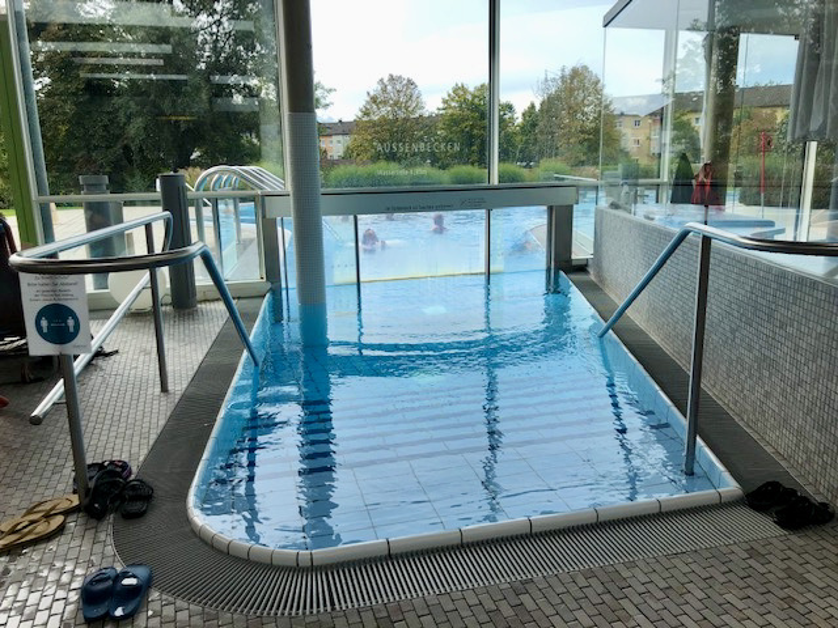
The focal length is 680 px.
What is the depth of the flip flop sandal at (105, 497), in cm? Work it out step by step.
Endpoints: (115, 470), (92, 518)
True size ≈ 21.3 cm
Size in pixels = √((115 − 92)² + (518 − 470)²) = 53 px
Depth = focal length × true size / size in pixels = 680 × 21.3 / 53 = 273.3 cm
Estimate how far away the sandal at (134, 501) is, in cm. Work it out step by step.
Endpoints: (135, 478), (135, 518)
True size ≈ 15.9 cm
Size in pixels = 518 − 478 = 40 px
Depth = focal length × true size / size in pixels = 680 × 15.9 / 40 = 270.3 cm
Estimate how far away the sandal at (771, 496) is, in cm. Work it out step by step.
Endpoints: (750, 508), (795, 489)
True size ≈ 18.4 cm
Size in pixels = √((795 − 750)² + (508 − 489)²) = 49 px
Depth = focal length × true size / size in pixels = 680 × 18.4 / 49 = 255.3 cm
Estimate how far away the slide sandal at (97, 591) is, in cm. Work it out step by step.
Endpoints: (102, 567), (90, 623)
True size ≈ 17.3 cm
Size in pixels = √((102 − 90)² + (623 − 567)²) = 57 px
Depth = focal length × true size / size in pixels = 680 × 17.3 / 57 = 206.4 cm
